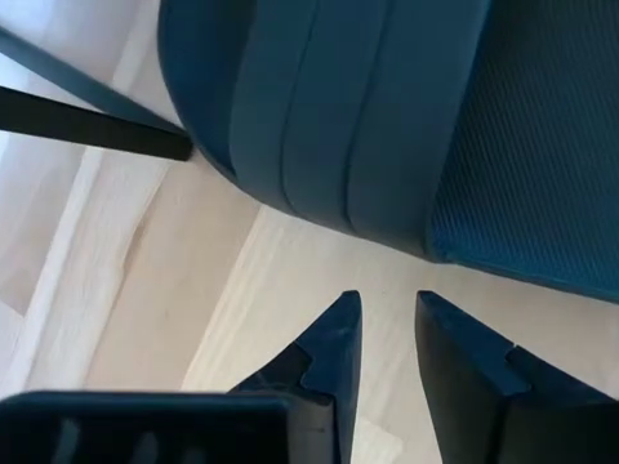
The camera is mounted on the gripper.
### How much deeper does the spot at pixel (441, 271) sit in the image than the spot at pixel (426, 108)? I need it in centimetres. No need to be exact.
5

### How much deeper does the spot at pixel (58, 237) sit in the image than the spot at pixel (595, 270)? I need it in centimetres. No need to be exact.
10

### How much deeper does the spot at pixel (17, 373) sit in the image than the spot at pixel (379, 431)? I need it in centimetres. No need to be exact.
7

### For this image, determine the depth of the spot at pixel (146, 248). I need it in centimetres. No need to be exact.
20

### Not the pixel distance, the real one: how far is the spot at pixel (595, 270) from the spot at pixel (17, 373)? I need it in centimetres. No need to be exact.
27

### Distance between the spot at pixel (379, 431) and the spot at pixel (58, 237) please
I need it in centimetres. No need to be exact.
18

